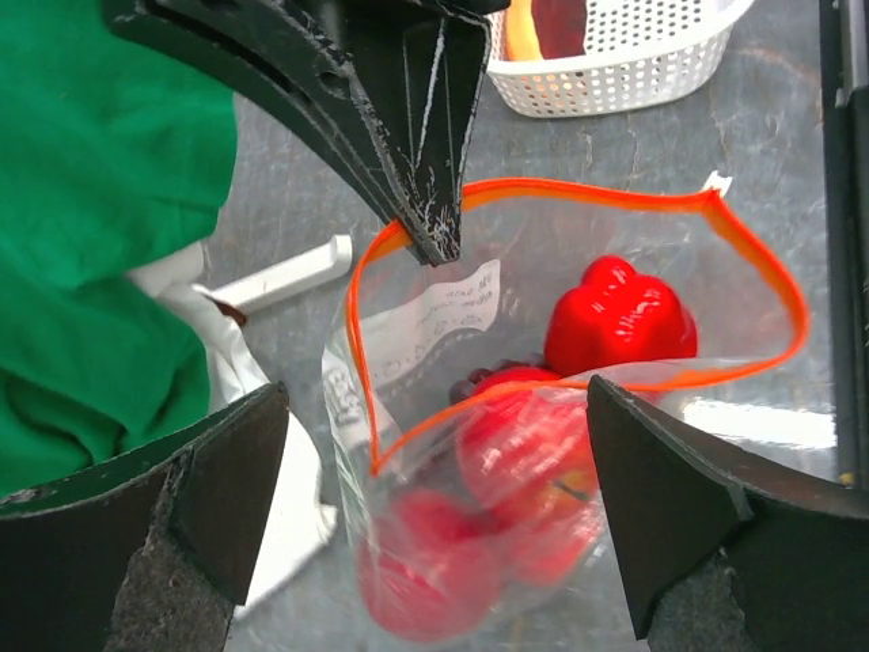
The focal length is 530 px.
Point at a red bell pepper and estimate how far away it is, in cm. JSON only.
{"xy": [622, 315], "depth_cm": 24.2}
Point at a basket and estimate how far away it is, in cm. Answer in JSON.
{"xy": [653, 50], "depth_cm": 38.8}
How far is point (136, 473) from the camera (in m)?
0.083
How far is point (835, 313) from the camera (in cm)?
35.8
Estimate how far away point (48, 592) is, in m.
0.060
